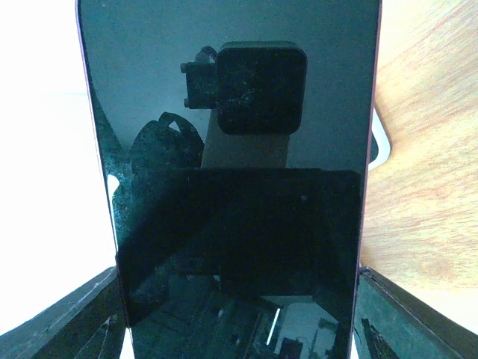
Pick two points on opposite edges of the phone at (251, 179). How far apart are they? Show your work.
Actual span ~ 6.8 cm
Endpoints: (104, 179), (365, 179)
Span in pixels = 365 - 104 = 261 px
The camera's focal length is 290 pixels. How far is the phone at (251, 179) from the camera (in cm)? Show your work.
Distance from the camera = focal length * actual span / span in pixels = 290 * 6.8 / 261 = 7.6 cm
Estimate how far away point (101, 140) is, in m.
0.074
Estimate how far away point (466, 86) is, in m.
0.188
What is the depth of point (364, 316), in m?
0.066
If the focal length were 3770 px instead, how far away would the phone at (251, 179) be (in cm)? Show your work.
Distance from the camera = focal length * actual span / span in pixels = 3770 * 6.8 / 261 = 98.2 cm
